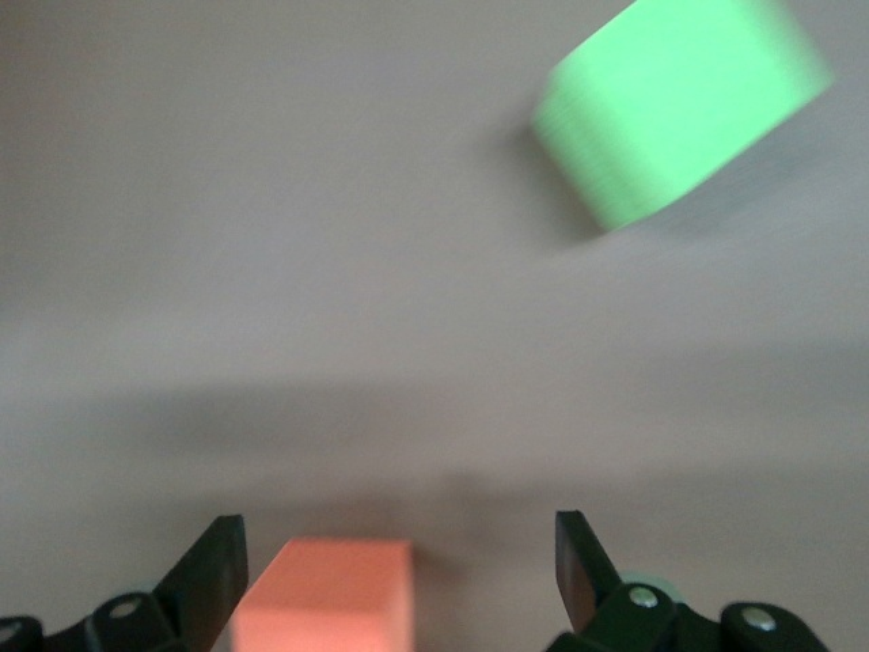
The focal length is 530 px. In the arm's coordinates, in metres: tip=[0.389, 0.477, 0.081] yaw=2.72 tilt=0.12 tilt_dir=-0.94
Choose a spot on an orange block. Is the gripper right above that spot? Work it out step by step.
Orange block: pixel (330, 594)
Spot straight below the gripper: (431, 446)
Gap right in the picture ~ -0.035 m
Gap up in the picture ~ -0.044 m
Picture right, in the arm's axes = (cos(yaw), sin(yaw)) = (cos(2.72), sin(2.72)) = (-0.912, 0.409)
Picture up, in the arm's axes = (-sin(yaw), cos(yaw)) = (-0.409, -0.912)
Move = gap right * picture right + gap up * picture up = -0.035 * (-0.912, 0.409) + (-0.044) * (-0.409, -0.912) = (0.050, 0.026) m
New position = tip + move = (0.389, 0.477) + (0.050, 0.026) = (0.439, 0.503) m
Distance to move = sqrt(0.050**2 + 0.026**2) = 0.056 m
Lined up (within 0.02 m)? 0.056 >= 0.02, so no
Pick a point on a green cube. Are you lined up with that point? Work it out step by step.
Green cube: pixel (683, 82)
Spot straight below the gripper: (431, 446)
Gap right in the picture ~ 0.092 m
Gap up in the picture ~ 0.139 m
Picture right, in the arm's axes = (cos(yaw), sin(yaw)) = (cos(2.72), sin(2.72)) = (-0.912, 0.409)
Picture up, in the arm's axes = (-sin(yaw), cos(yaw)) = (-0.409, -0.912)
Move = gap right * picture right + gap up * picture up = 0.092 * (-0.912, 0.409) + 0.139 * (-0.409, -0.912) = (-0.141, -0.089) m
New position = tip + move = (0.389, 0.477) + (-0.141, -0.089) = (0.248, 0.388) m
Distance to move = sqrt((-0.141)**2 + (-0.089)**2) = 0.167 m
Lined up (within 0.02 m)? 0.167 >= 0.02, so no
